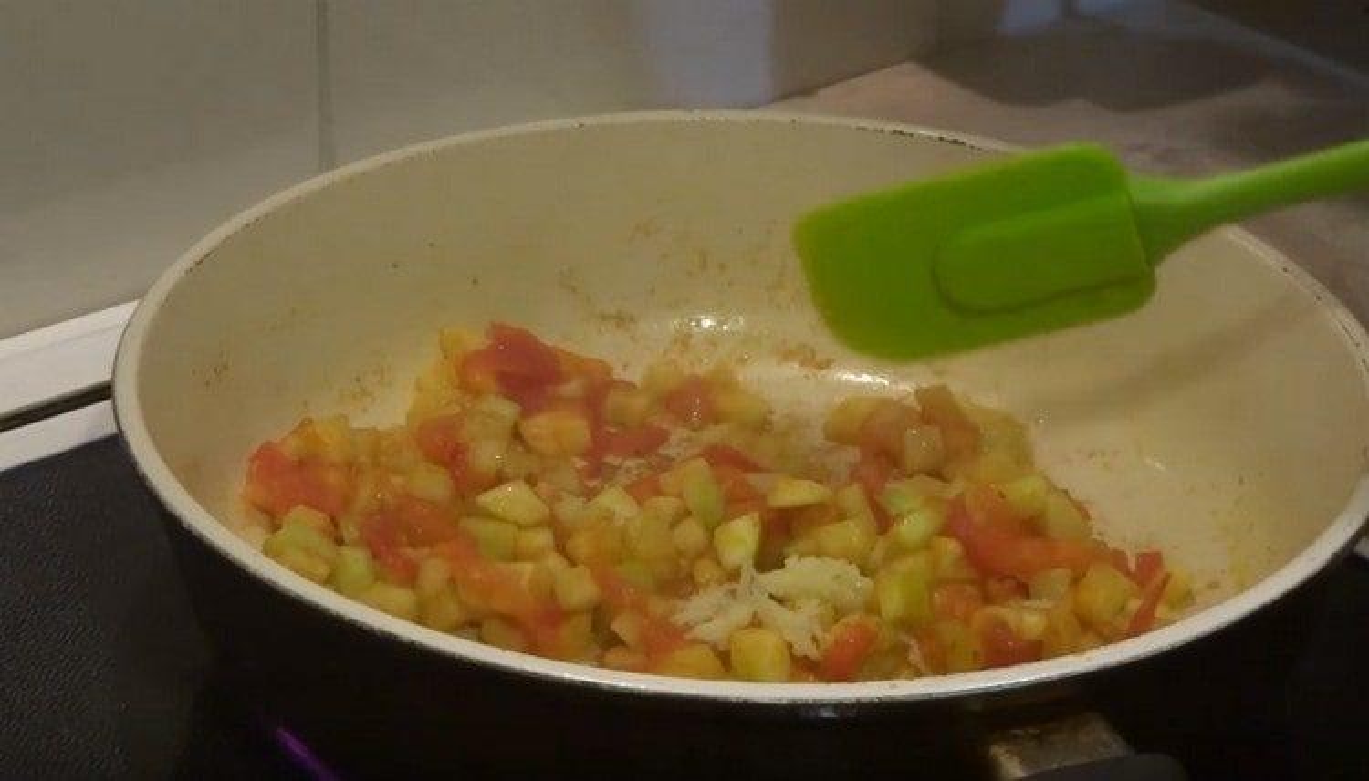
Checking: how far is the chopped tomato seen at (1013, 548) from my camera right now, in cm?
52.5 centimetres
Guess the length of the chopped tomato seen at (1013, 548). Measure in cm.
3.1 centimetres
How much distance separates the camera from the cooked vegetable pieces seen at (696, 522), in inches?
20.9 inches
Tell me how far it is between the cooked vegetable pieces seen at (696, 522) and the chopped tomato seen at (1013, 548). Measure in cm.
6.6 centimetres
